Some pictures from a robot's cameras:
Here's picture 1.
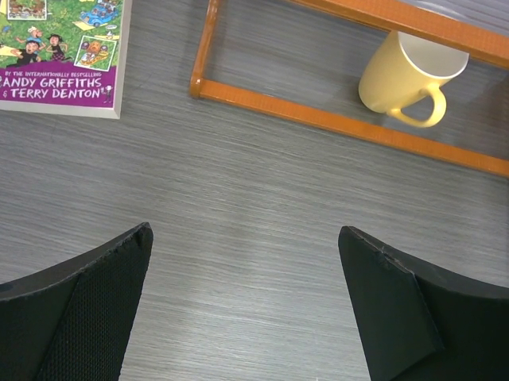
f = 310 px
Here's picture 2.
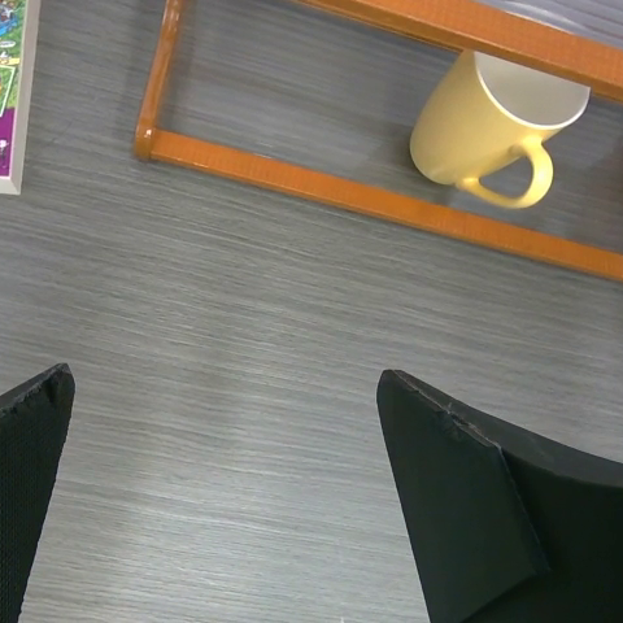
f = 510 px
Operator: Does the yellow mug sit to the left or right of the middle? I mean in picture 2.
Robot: right
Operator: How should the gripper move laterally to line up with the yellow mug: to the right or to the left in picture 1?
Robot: right
